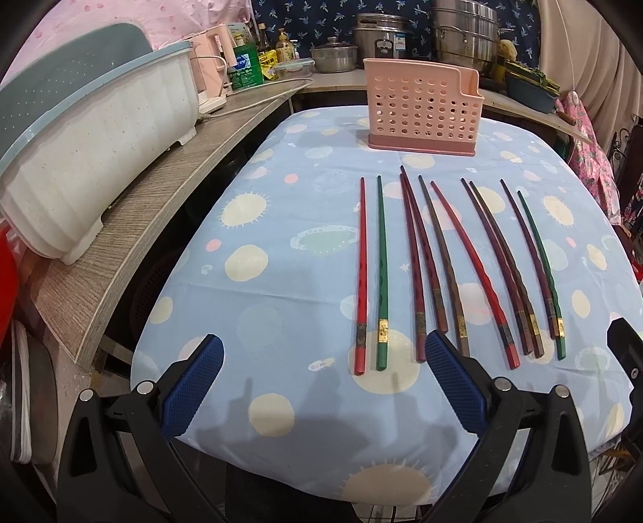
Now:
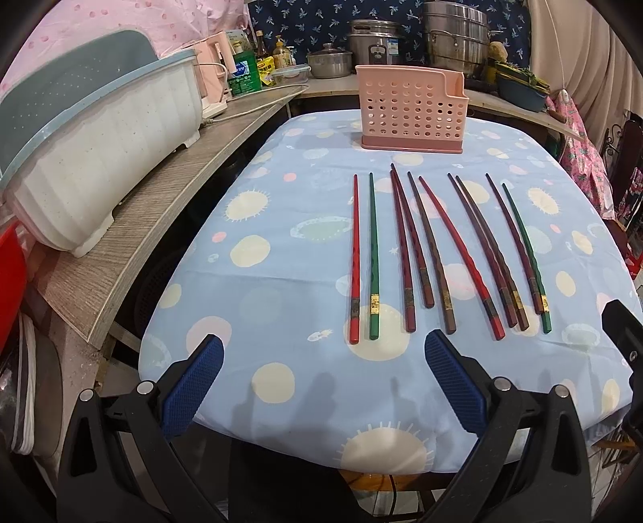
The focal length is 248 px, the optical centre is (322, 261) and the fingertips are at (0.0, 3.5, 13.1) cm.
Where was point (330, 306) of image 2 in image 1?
[334, 331]
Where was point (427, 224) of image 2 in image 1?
[441, 236]
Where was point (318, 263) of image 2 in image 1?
[321, 280]
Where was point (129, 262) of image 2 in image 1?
[115, 276]
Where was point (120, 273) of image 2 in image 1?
[107, 288]
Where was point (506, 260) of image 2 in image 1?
[523, 278]
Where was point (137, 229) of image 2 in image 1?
[125, 237]
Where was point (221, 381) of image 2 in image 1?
[215, 408]
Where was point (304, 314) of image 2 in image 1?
[304, 339]
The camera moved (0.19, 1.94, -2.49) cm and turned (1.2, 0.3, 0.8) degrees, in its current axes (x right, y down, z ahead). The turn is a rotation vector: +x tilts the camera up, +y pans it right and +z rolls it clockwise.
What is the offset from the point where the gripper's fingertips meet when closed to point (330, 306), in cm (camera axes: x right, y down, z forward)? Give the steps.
Match in image 1: (334, 331)
Lens distortion: small
Corrected for the turn = (334, 331) rotated by (-1.2, -0.3, -0.8) degrees = (334, 336)
Shift in y = 336 − 306 = 30 px
Pixels from centre = 336 − 261 = 75 px
Depth = (focal length × move down − pixels from centre × move ahead) / shift = (248 × 1.94 − 75 × (-2.49)) / 30 = (481.12 − (-186.75)) / 30 = 667.87 / 30 = 22.3 cm
Right of the camera = (x − centre x) × depth / focal length = (330 − 322) × 22.3 / 248 = 0.7 cm
Down from the camera = (y − centre y) × depth / focal length = (306 − 261) × 22.3 / 248 = 4.0 cm
From the fingertips = (right, down, depth) − fingertips = (0.7, 4.0, 22.3) − (0.0, 3.5, 13.1) = (0.7, 0.5, 9.2) cm
Between the fingers? no
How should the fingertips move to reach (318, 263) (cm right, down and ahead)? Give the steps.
Match in image 1: (321, 280)
Lens distortion: small
Corrected for the turn = (321, 280) rotated by (-1.2, -0.3, -0.8) degrees = (320, 285)
Shift in y = 285 − 263 = 22 px
Pixels from centre = 285 − 261 = 24 px
Depth = (focal length × move down − pixels from centre × move ahead) / shift = (248 × 1.94 − 24 × (-2.49)) / 22 = (481.12 − (-59.76)) / 22 = 540.88 / 22 = 24.6 cm
Right of the camera = (x − centre x) × depth / focal length = (318 − 322) × 24.6 / 248 = -0.4 cm
Down from the camera = (y − centre y) × depth / focal length = (263 − 261) × 24.6 / 248 = 0.2 cm
From the fingertips = (right, down, depth) − fingertips = (-0.4, 0.2, 24.6) − (0.0, 3.5, 13.1) = (-0.4, -3.3, 11.5) cm
Between the fingers? no
